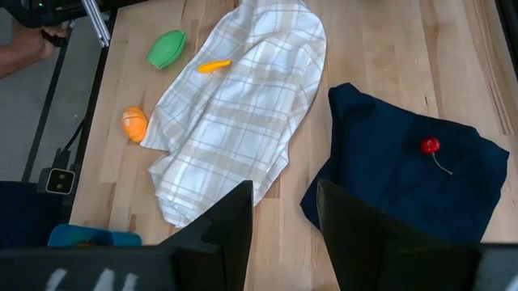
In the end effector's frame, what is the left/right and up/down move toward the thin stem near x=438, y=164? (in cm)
It's 21.2cm to the right and 8.5cm down in the gripper's frame.
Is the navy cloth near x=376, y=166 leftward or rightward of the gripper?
It's right for the navy cloth near x=376, y=166.
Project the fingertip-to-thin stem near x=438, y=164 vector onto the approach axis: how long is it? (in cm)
20.9cm along the approach axis.
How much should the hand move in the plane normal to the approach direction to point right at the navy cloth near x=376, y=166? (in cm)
Move 13.5cm to the right and 8.9cm down.
